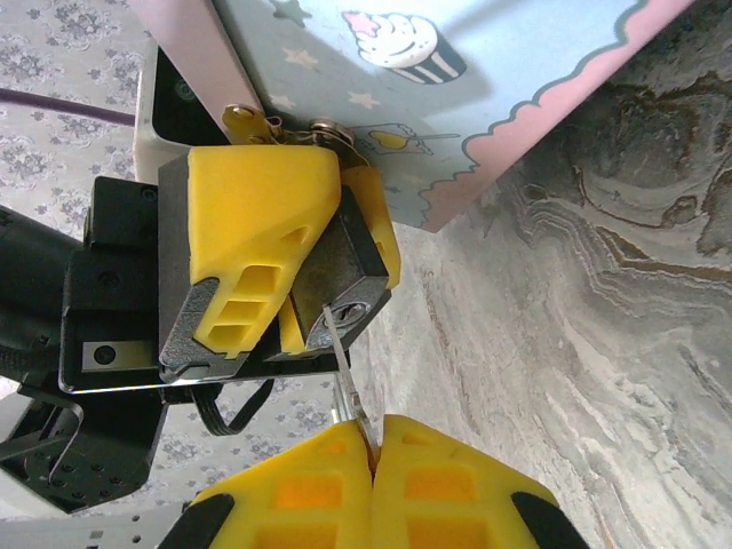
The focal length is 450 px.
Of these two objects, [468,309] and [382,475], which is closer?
[382,475]

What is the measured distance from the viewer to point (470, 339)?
0.708 ft

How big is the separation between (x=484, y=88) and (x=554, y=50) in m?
0.014

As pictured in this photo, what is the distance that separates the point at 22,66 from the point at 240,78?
0.635m

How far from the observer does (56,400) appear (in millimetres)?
217

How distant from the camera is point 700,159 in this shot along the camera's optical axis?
0.100 meters

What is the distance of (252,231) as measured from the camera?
0.096 meters

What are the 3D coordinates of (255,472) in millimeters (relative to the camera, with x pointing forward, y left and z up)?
(70, 18, -31)

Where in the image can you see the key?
(347,372)

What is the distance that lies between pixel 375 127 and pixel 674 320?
8.3cm

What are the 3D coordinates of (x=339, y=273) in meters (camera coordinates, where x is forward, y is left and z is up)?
(0.101, 0.006, 0.000)

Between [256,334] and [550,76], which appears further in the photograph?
[256,334]

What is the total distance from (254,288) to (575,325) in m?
0.099

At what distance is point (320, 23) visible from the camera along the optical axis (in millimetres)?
71

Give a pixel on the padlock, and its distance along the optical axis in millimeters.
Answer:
(334, 286), 102 millimeters

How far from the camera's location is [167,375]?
133 mm

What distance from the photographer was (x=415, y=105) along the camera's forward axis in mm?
86

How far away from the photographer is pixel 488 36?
0.220 ft

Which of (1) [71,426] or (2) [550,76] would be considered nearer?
(2) [550,76]
